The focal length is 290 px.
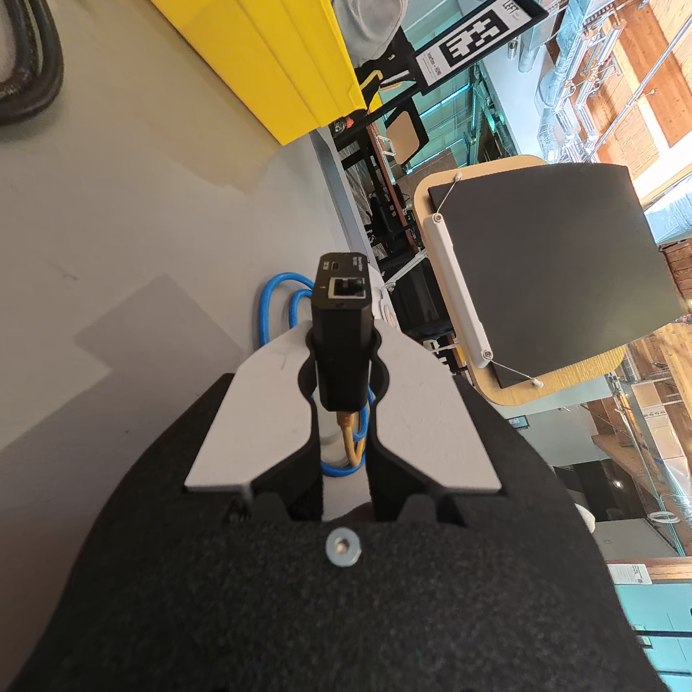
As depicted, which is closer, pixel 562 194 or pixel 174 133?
pixel 174 133

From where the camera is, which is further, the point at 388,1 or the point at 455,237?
the point at 388,1

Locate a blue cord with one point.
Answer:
(265, 310)

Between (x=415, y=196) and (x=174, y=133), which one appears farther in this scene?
(x=415, y=196)

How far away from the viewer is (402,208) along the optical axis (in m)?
2.293

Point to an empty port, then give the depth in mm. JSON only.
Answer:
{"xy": [346, 293], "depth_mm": 107}

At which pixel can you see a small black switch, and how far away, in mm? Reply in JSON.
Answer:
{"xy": [340, 359], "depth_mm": 108}

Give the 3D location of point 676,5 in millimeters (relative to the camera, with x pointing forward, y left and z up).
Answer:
(2686, -3056, 3152)

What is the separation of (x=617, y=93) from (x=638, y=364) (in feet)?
12.429

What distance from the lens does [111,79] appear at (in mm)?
149

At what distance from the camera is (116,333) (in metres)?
0.111

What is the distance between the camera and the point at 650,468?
15.445ft

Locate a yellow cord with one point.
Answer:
(350,434)

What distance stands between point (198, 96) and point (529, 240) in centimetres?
42.2

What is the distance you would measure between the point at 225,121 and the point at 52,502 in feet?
0.921

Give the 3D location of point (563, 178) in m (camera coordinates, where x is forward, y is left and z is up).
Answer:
(0.447, -0.336, 0.257)

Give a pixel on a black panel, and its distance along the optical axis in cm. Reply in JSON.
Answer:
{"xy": [543, 269], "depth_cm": 41.0}

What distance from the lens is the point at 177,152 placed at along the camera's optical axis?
0.576 feet

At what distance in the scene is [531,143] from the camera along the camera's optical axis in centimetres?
433.0

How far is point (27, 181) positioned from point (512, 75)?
21.157ft

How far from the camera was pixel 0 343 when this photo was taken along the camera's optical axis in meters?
0.083

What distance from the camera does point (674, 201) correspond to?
7.698 feet
